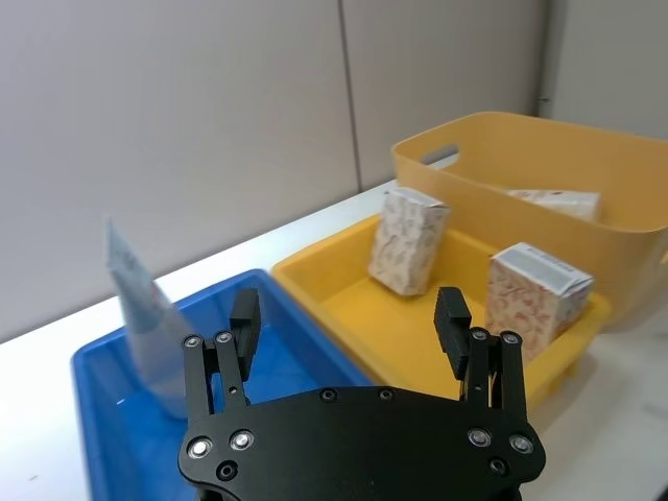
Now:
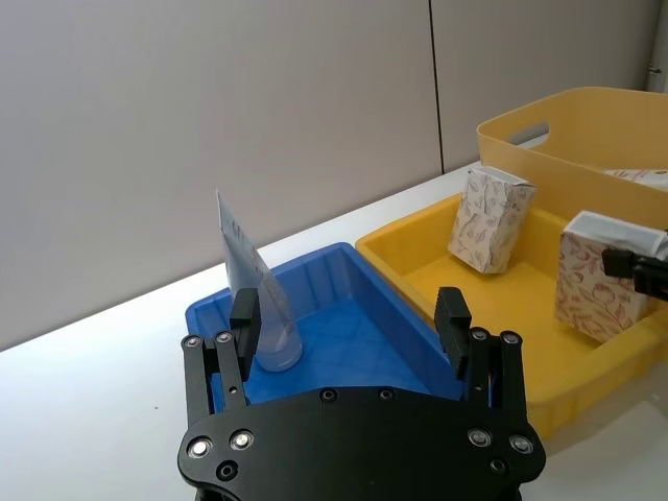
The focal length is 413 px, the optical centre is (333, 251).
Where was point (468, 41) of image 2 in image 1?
[380, 62]
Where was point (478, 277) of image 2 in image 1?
[398, 299]
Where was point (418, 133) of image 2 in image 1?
[334, 151]
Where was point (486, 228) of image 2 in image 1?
[405, 249]
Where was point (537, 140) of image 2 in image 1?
[447, 160]
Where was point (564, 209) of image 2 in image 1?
[475, 229]
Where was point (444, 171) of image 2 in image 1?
[361, 190]
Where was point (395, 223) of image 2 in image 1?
[312, 246]
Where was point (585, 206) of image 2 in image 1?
[495, 227]
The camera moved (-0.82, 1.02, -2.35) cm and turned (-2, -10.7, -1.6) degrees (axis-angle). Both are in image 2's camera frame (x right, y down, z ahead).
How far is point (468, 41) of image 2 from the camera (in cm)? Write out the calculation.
In image 1: (380, 62)
Lens distortion: small
Without the rotation = (380, 62) rotated by (2, 10.7, 1.6) degrees = (468, 38)
Parallax in y = 38 − 41 = -3 px, too small to triangulate
Depth by eye ≈ 54.8 cm
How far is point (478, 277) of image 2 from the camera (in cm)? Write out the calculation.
In image 1: (398, 299)
Lens distortion: small
Without the rotation = (398, 299) rotated by (2, 10.7, 1.6) degrees = (479, 289)
Parallax in y = 289 − 277 = 12 px
Pixels from centre = 289 − 251 = 38 px
Depth = (focal length × move down − pixels from centre × move ahead) / parallax = (413 × 1.02 − 38 × (-2.35)) / 12 = (421.26 − (-89.3)) / 12 = 510.56 / 12 = 42.5 cm
